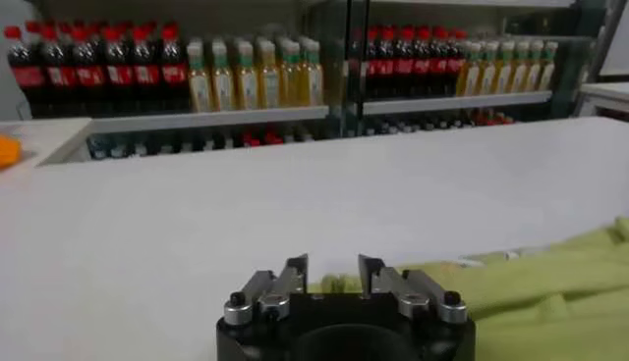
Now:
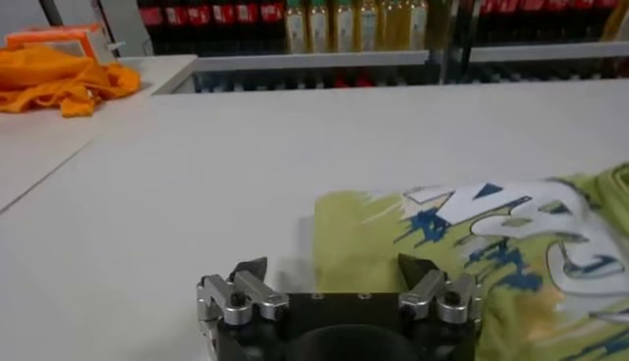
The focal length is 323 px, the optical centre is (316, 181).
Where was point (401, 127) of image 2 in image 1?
[318, 180]
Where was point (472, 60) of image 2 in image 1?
[365, 113]
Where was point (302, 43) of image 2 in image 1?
[208, 102]
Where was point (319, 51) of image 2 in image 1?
[226, 109]
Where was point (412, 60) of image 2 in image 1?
[314, 114]
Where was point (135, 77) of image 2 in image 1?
[14, 145]
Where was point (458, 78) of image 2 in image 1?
[355, 129]
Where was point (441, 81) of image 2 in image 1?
[342, 133]
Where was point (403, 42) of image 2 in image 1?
[304, 99]
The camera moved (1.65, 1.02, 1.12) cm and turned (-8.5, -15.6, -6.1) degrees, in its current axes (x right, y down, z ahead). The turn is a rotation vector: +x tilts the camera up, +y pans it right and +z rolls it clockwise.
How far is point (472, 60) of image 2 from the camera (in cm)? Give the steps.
Same point in image 1: (365, 113)
Lens distortion: small
Without the rotation = (365, 113) rotated by (8.5, 15.6, 6.1) degrees = (477, 64)
Disparity in x = 477 - 472 = 5 px, too small to triangulate
Estimated depth ~ 97.8 cm
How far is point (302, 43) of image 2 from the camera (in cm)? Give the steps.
Same point in image 1: (208, 102)
Lens distortion: small
Without the rotation = (208, 102) rotated by (8.5, 15.6, 6.1) degrees = (308, 47)
Disparity in x = 308 - 302 = 6 px, too small to triangulate
Estimated depth ~ 97.5 cm
